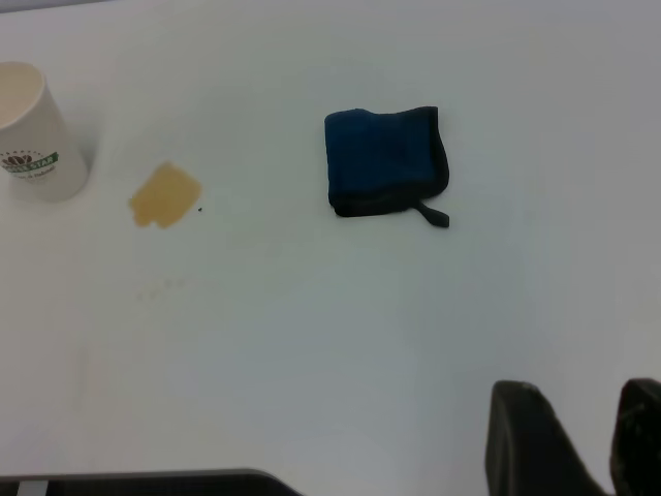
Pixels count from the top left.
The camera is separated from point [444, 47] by 0.66 m.
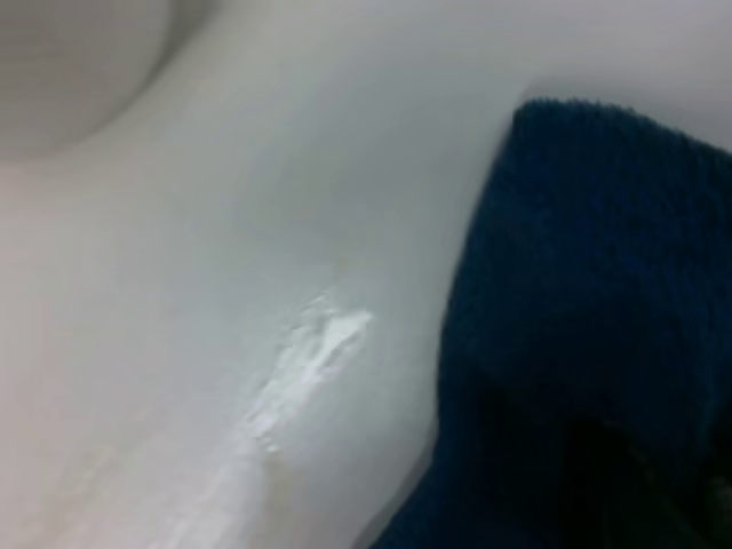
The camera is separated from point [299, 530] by 0.13 m.
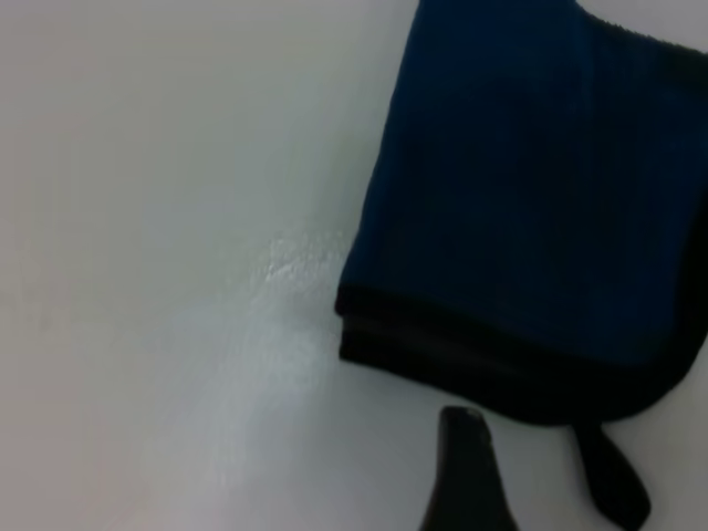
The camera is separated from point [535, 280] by 0.20 m.
